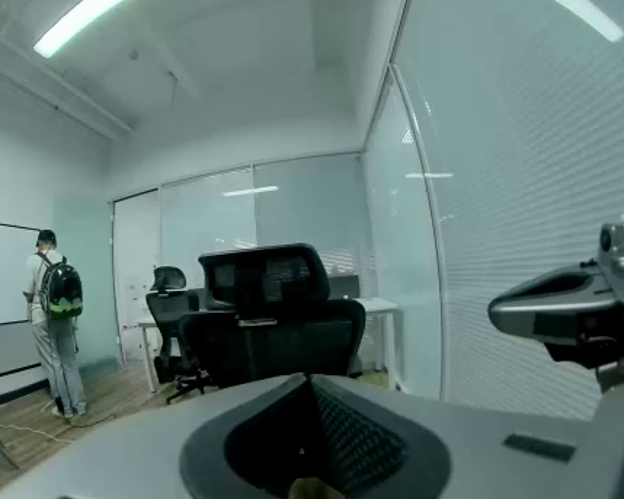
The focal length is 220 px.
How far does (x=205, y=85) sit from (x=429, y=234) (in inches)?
134.34

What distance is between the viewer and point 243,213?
8.124ft

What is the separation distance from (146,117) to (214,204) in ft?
6.983

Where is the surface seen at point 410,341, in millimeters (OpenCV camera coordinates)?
(755, 684, 1502)

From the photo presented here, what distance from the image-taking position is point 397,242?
1709 millimetres

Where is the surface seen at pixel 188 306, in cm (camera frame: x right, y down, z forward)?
(-98.8, 44.4, 157.2)

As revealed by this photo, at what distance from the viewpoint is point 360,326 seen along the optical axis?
0.555 metres

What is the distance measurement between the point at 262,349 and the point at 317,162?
237.7 centimetres

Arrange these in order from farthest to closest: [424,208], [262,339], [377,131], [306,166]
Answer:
[306,166], [377,131], [424,208], [262,339]

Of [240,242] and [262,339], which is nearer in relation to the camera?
[262,339]

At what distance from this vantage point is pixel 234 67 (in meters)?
2.414

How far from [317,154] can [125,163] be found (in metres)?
2.893

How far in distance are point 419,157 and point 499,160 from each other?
63.3 cm

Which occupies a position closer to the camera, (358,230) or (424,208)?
(424,208)

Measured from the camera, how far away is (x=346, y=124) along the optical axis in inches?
100.92

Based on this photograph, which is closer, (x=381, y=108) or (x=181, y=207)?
(x=381, y=108)

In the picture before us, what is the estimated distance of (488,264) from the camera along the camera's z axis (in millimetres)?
757

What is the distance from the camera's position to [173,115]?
8.854 feet

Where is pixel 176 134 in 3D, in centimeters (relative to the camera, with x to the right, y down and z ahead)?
(-189.1, -166.6, 265.4)

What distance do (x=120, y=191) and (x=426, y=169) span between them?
3.789m

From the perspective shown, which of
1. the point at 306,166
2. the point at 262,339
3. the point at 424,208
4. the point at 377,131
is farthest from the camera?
the point at 306,166

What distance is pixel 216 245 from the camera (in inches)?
96.17

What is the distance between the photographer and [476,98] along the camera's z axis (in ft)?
2.212
